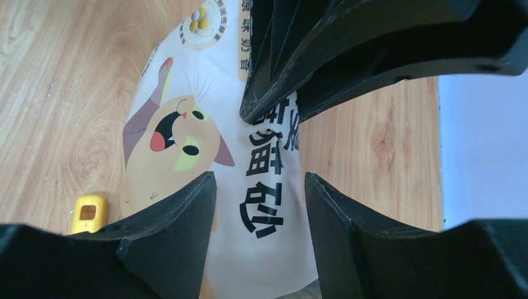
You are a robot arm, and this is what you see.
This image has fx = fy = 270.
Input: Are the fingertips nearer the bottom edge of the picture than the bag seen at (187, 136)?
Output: Yes.
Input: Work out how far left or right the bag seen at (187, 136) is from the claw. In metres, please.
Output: I'd say 0.041 metres to the left.
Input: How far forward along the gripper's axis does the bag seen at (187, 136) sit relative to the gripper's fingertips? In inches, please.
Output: Estimated 1.3 inches.
